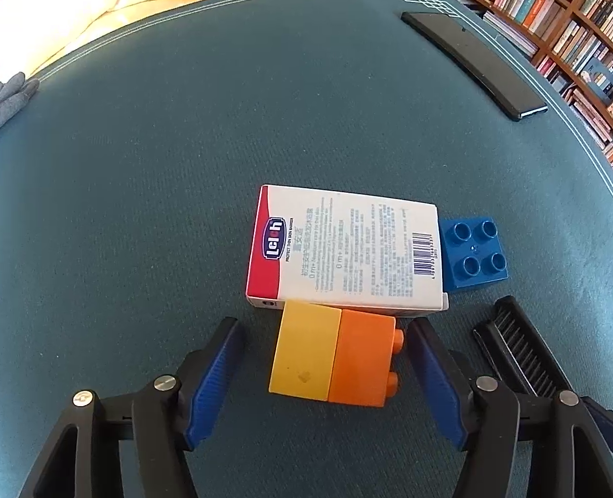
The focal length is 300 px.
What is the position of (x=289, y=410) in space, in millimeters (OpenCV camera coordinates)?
(-8, 66, 112)

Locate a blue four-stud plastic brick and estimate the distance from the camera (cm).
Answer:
(476,255), 12.0 cm

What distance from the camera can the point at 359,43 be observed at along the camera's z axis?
20.6cm

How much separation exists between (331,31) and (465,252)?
0.700ft

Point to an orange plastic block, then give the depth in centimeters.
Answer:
[359,364], 9.3 centimeters

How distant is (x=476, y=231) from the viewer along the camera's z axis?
122mm

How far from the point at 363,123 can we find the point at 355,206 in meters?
0.079

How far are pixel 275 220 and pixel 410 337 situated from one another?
6.9 cm

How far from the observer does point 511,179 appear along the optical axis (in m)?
0.166

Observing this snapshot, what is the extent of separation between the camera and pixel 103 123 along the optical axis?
0.158m

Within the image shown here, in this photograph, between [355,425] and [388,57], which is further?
[388,57]

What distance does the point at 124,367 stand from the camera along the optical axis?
0.111m

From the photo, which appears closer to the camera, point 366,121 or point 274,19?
point 366,121

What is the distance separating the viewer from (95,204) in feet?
0.451

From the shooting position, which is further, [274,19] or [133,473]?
[274,19]

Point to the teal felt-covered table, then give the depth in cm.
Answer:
(130,210), 13.8 cm

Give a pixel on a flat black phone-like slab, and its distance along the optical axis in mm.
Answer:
(476, 62), 207 mm

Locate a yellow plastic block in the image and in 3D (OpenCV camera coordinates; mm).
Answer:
(306, 353), at (0, 34, 93)

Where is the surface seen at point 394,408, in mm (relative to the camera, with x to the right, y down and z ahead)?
(37, 69, 114)

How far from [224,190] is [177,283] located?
0.051 metres

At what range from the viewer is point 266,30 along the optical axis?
20.4 cm

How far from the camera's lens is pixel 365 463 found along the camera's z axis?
0.104m
